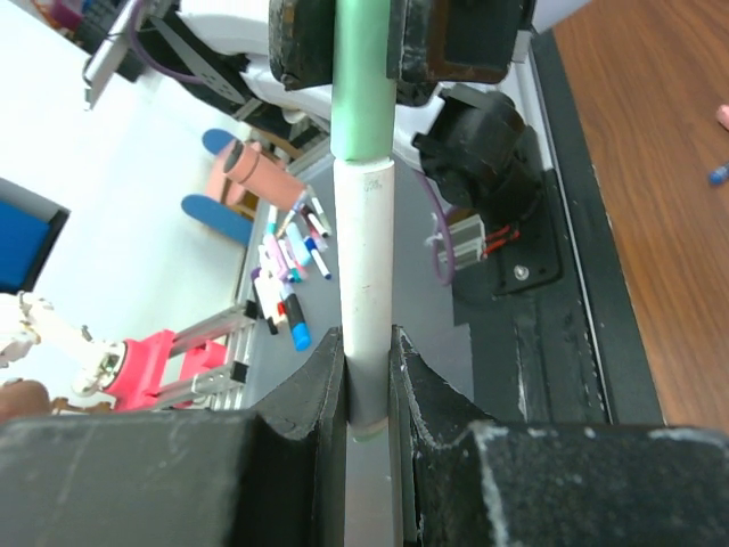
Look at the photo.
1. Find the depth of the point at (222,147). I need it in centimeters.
267.8
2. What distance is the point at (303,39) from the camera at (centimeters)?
6.8
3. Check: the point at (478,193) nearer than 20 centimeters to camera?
no
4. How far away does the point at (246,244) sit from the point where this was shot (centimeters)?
246.4
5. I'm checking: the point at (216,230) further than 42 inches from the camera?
yes
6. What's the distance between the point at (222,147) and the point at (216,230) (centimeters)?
51.5
